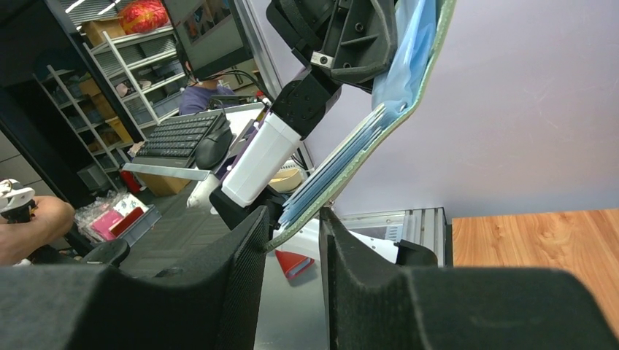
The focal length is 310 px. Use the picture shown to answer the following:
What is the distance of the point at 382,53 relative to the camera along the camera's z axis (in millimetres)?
203

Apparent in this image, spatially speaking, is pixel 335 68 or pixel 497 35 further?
pixel 497 35

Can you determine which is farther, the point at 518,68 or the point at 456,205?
the point at 456,205

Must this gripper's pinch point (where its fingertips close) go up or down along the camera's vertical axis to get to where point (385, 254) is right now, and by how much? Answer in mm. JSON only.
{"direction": "down", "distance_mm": 106}

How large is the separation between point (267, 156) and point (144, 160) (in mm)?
475

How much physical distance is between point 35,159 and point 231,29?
3.777m

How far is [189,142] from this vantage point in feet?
2.124

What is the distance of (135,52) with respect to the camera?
3941 millimetres

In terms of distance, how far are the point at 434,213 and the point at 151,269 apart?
2.526m

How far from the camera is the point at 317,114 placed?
360 mm

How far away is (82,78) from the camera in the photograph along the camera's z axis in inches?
154.02

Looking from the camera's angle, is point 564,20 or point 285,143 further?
point 564,20

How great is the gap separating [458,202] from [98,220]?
3.360 meters

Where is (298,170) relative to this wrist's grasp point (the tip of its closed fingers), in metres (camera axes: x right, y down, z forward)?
(-0.016, -0.026, 0.740)

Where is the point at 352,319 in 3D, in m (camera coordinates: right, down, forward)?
(0.008, 0.024, 0.052)

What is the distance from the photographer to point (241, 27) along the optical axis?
1.746 feet

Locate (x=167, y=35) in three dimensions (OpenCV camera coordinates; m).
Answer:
(-1.838, -1.823, 4.118)

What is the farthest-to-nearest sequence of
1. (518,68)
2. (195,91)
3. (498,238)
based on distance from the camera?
(195,91) > (498,238) > (518,68)

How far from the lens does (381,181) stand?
0.781 m

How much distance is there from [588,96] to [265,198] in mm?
591

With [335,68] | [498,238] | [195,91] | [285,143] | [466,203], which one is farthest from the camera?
[195,91]

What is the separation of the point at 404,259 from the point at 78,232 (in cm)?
364.1

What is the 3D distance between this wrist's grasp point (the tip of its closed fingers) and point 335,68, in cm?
14.4

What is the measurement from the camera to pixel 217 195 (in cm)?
49.3

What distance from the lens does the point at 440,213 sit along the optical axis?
0.749m

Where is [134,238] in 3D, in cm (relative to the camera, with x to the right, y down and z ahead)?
(-174.7, 66.1, 316.9)

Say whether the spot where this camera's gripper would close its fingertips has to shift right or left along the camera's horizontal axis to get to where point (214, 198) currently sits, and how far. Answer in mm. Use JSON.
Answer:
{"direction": "left", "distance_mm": 139}
